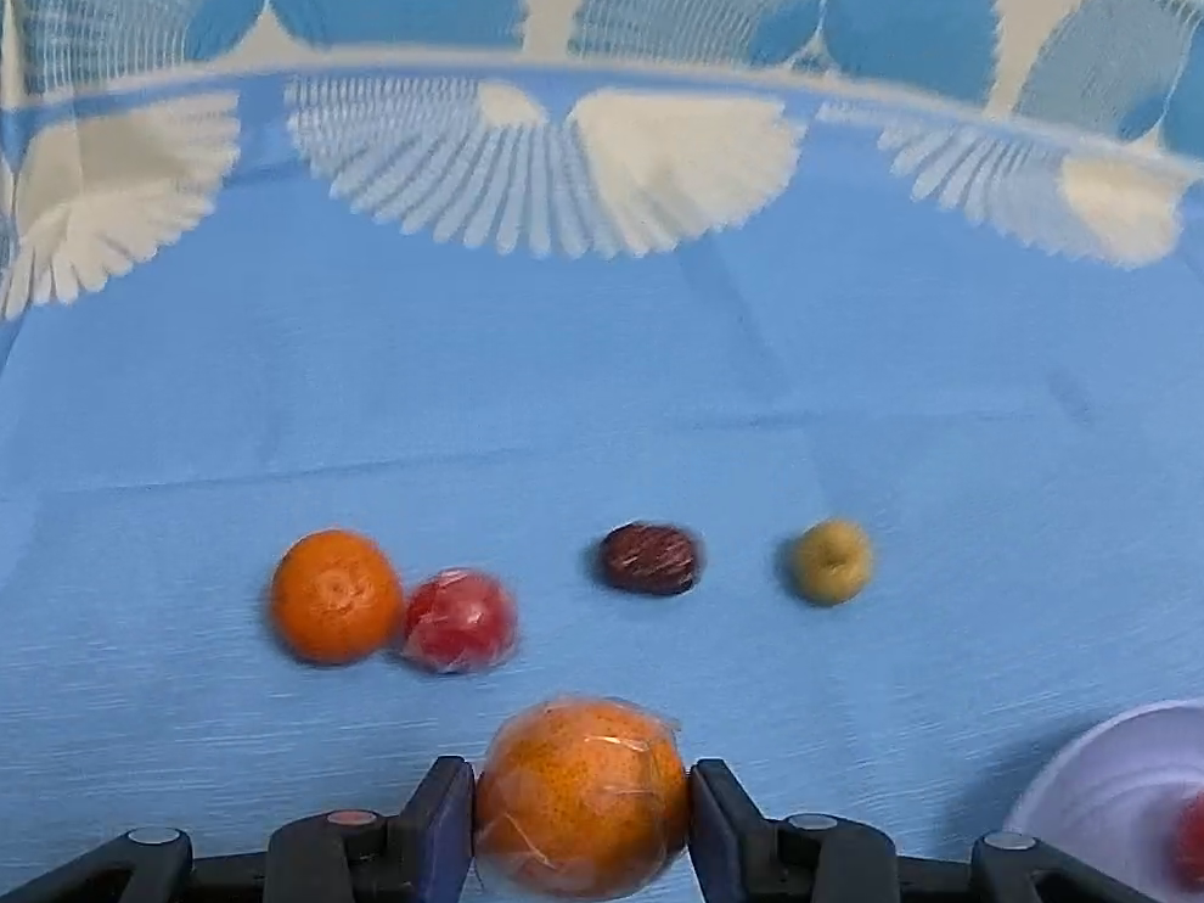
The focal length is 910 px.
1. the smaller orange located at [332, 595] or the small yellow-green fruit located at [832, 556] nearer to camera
smaller orange
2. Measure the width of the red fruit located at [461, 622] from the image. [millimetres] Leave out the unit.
31
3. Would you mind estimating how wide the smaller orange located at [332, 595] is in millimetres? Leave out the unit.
37
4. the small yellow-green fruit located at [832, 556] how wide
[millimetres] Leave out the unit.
28
